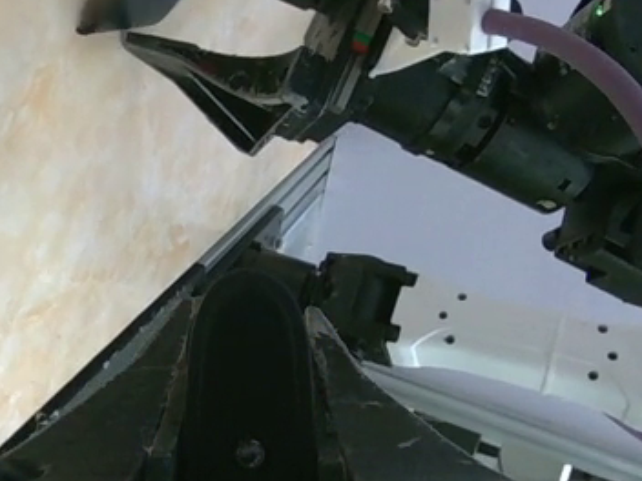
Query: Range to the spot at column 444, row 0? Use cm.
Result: Looks like 25 cm.
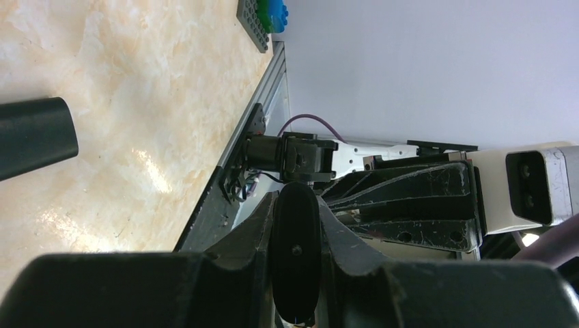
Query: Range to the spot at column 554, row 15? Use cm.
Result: Looks like 55 cm.
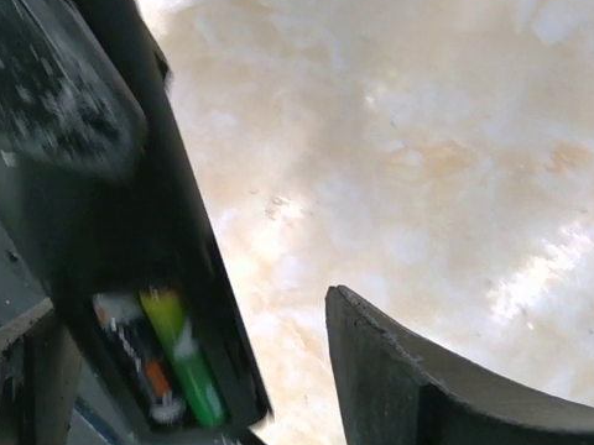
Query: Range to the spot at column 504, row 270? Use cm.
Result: Looks like 25 cm.
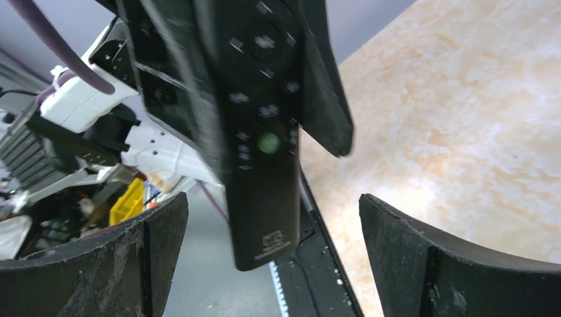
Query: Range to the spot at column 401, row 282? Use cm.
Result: Looks like 10 cm.
